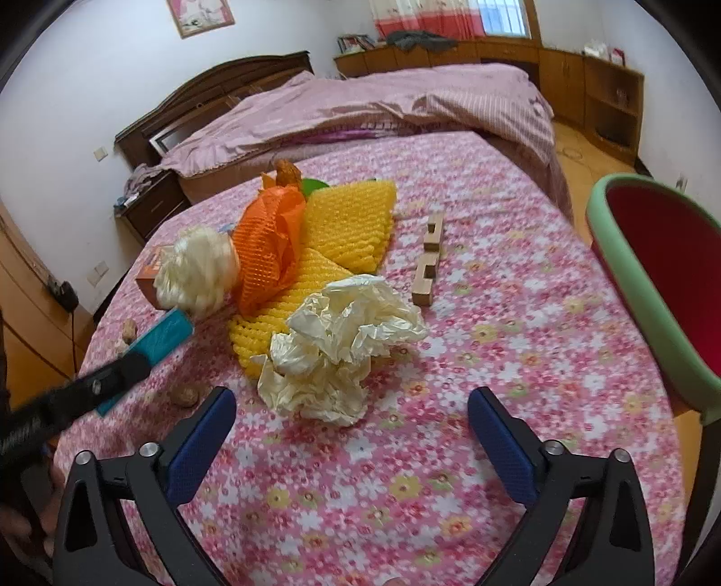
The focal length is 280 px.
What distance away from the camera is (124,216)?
114.4 cm

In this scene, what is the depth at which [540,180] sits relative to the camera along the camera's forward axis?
0.499 m

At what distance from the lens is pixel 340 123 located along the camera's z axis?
0.726 m

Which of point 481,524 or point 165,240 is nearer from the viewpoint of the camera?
point 481,524

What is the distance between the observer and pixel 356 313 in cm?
11.8

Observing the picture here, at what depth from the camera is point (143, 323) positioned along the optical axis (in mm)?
233

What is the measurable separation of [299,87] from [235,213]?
225.9cm

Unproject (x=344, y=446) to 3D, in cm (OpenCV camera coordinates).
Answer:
(-0.4, 6.4, 11.9)

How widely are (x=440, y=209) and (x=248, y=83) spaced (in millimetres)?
2549

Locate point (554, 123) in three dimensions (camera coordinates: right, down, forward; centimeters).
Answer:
(188.2, -174.8, 167.0)

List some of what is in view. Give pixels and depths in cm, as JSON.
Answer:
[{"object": "crumpled cream wad", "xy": [342, 347], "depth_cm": 11.6}]

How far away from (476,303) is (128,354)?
199mm

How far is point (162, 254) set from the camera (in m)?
0.149

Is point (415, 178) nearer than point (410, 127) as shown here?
Yes

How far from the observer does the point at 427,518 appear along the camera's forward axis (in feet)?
0.291

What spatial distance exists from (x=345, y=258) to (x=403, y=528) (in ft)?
0.518

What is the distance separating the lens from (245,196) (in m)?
0.351

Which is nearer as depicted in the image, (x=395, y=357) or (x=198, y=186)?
(x=395, y=357)
